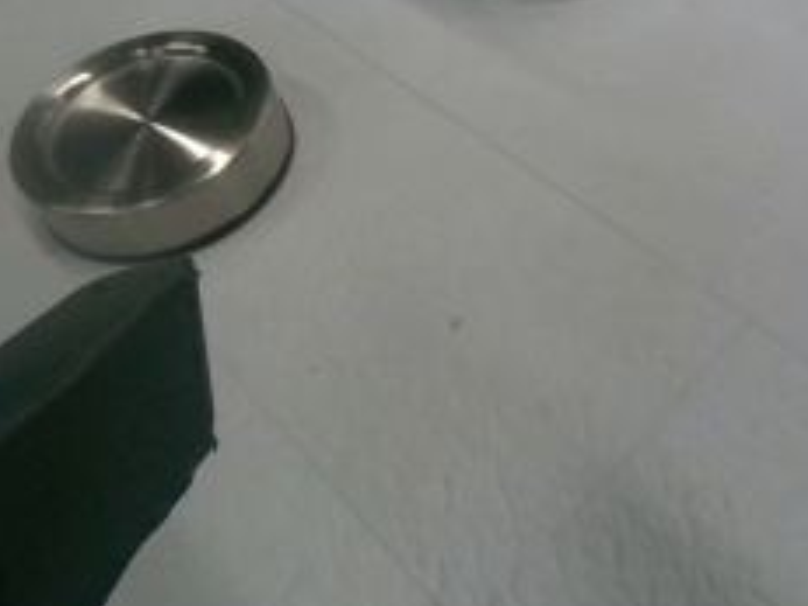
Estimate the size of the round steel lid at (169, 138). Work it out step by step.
Physical size ≈ 6.5 cm
Edge pixels: (36, 205), (270, 88)
Apparent size = √((270 - 36)² + (205 - 88)²) = 262 px
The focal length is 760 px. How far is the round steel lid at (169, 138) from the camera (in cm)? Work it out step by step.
Depth = focal length · physical size / apparent size = 760 · 6.5 / 262 = 18.9 cm
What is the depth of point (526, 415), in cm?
16.7
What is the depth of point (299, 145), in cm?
22.2
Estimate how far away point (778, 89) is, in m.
0.224
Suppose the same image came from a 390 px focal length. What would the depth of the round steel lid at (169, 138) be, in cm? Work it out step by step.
Depth = focal length · physical size / apparent size = 390 · 6.5 / 262 = 9.7 cm
